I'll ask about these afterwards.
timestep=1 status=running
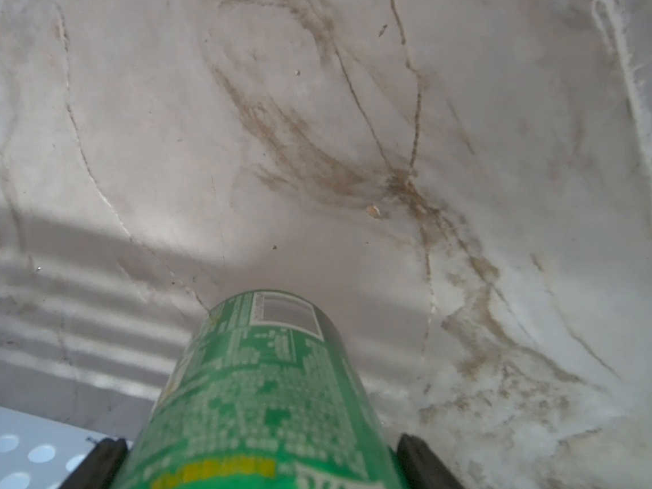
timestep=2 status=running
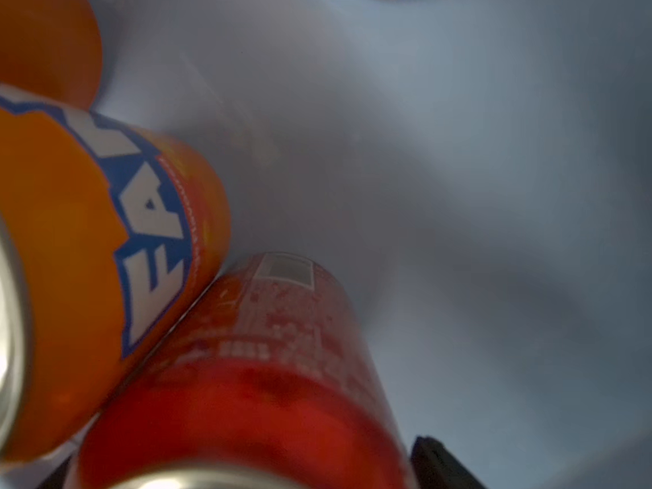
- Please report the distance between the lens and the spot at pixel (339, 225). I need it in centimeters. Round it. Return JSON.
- {"estimate_cm": 16}
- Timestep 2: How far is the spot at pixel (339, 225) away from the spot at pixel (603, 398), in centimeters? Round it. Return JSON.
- {"estimate_cm": 12}
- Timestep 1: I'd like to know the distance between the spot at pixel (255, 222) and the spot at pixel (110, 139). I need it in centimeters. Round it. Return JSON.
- {"estimate_cm": 7}
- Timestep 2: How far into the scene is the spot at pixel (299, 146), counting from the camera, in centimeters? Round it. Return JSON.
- {"estimate_cm": 15}
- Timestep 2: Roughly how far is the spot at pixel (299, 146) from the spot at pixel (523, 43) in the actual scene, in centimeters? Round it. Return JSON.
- {"estimate_cm": 8}
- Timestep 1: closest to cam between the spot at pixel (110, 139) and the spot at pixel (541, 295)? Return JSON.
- {"estimate": "spot at pixel (110, 139)"}
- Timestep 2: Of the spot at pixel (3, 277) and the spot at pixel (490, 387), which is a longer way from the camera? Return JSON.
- {"estimate": "spot at pixel (490, 387)"}
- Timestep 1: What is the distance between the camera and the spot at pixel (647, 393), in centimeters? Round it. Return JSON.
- {"estimate_cm": 18}
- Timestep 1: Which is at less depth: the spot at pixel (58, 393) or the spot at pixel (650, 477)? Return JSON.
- {"estimate": "spot at pixel (58, 393)"}
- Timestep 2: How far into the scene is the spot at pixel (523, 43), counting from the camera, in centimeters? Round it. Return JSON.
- {"estimate_cm": 15}
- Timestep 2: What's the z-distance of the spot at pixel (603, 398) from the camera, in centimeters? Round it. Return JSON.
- {"estimate_cm": 17}
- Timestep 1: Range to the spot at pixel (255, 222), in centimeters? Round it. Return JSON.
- {"estimate_cm": 15}
